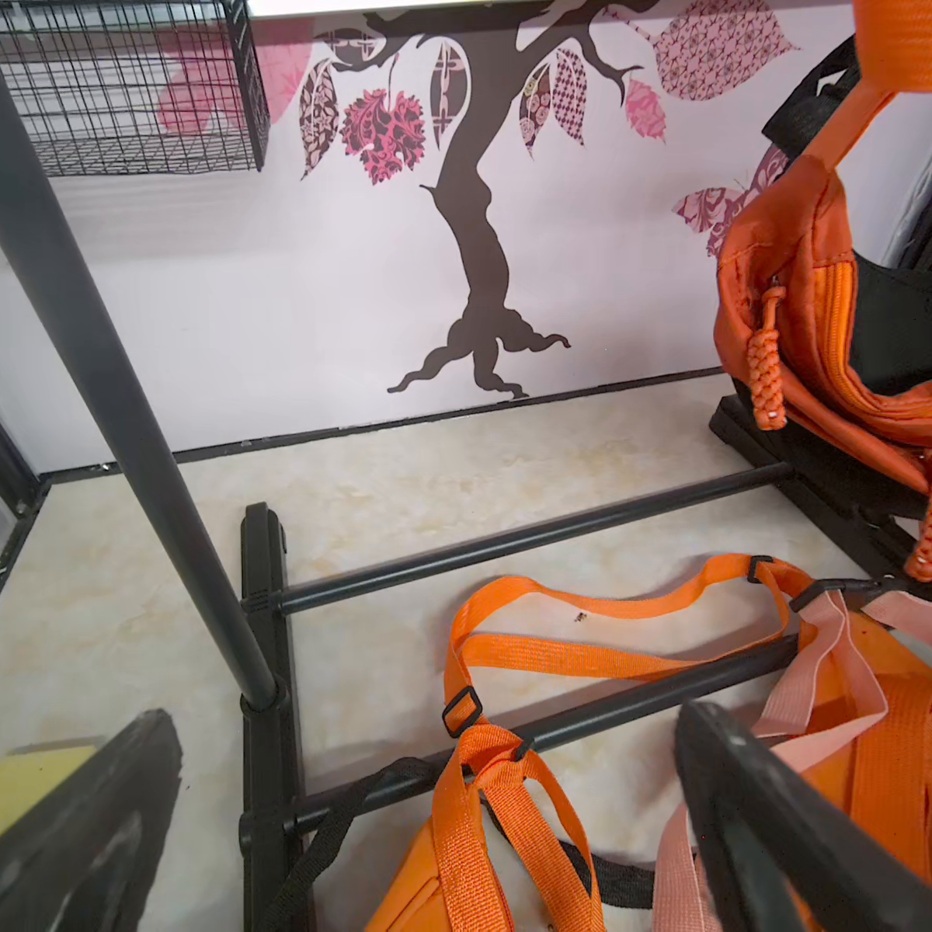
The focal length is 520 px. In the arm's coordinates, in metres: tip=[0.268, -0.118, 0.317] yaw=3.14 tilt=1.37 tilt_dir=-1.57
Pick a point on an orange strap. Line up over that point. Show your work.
Orange strap: at (485, 775)
Where the gripper would land: below the picture
Offset right in the picture ~ 0.029 m
Offset up in the picture ~ 0.088 m
Picture right, in the arm's axes = (cos(yaw), sin(yaw)) = (cos(3.14), sin(3.14)) = (-1.000, 0.002)
Picture up, in the arm's axes = (-sin(yaw), cos(yaw)) = (-0.002, -1.000)
Move = offset right * picture right + offset up * picture up = 0.029 * (-1.000, 0.002) + 0.088 * (-0.002, -1.000) = (-0.029, -0.088) m
Target = tip + move = (0.268, -0.118) + (-0.029, -0.088) = (0.239, -0.206) m
Length of the move = sqrt((-0.029)**2 + (-0.088)**2) = 0.093 m
Lined up before the move (within 0.02 m)? 0.093 >= 0.02, so no
